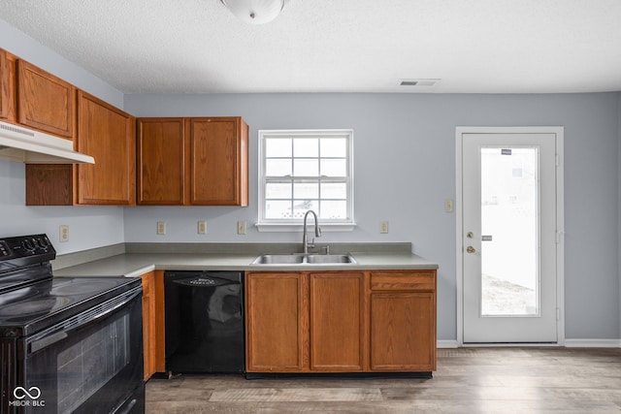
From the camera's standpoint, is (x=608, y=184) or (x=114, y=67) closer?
(x=114, y=67)

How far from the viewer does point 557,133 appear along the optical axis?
10.5 ft

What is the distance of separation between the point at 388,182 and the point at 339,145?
556 mm

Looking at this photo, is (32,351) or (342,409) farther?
(342,409)

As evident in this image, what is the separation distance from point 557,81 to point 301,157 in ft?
7.21

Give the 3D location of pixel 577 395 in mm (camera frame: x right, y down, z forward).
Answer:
(1779, 1253, 2410)

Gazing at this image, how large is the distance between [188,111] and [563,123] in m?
3.33

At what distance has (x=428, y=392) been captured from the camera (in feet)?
8.04

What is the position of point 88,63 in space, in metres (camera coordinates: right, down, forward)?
(-1.59, -1.03, 2.60)

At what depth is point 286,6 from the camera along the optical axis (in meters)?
1.87

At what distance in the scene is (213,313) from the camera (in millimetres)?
2561

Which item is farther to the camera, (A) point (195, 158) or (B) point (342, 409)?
(A) point (195, 158)

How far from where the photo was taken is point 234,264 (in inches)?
103

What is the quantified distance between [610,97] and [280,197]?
3.06 m

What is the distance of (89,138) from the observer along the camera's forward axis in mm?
2316

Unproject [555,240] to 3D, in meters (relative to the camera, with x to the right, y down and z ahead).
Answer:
(2.17, 0.30, 3.21)

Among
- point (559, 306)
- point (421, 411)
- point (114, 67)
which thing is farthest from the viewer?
point (559, 306)

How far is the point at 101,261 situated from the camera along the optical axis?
2.74 metres

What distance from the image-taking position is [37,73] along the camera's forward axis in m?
1.85

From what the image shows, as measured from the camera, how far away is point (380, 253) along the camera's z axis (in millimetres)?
3170

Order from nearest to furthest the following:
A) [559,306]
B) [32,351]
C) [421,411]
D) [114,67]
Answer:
[32,351], [421,411], [114,67], [559,306]

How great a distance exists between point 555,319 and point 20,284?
3948mm

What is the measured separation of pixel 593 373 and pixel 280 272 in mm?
2452
